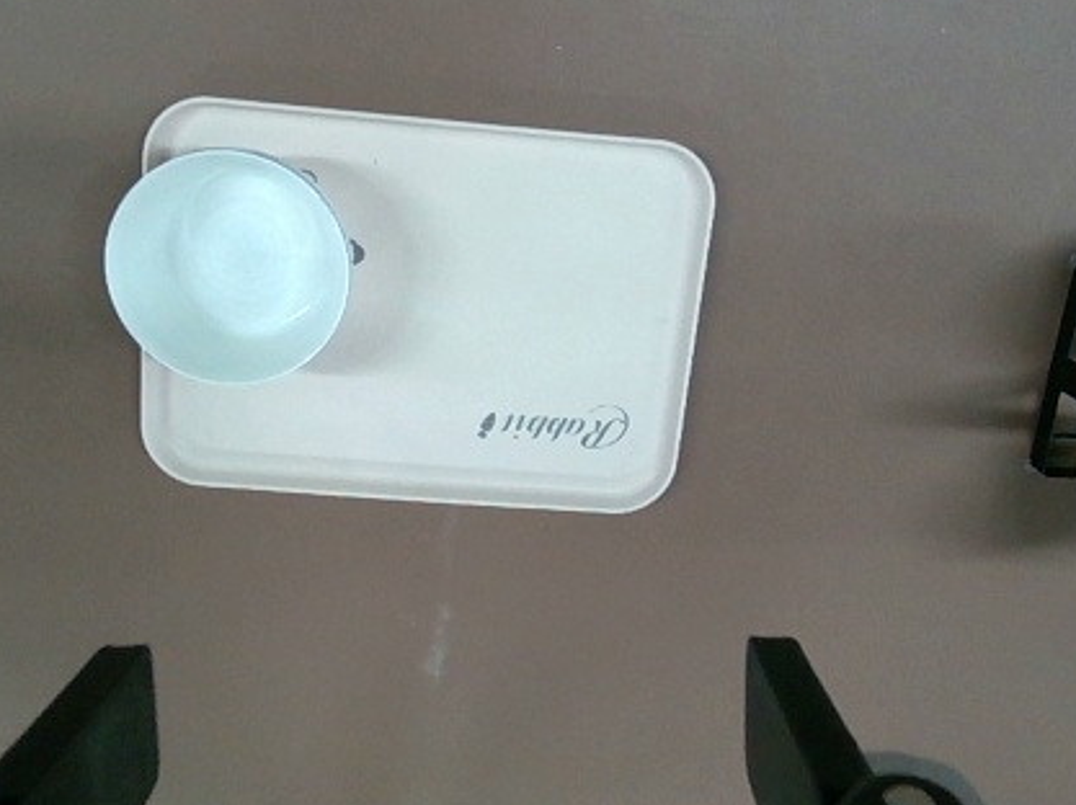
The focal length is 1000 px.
1. Is the breadth of the white bowl smaller than 200 mm?
Yes.
2. In this picture, how far from the camera is the white bowl?
Approx. 529 mm.
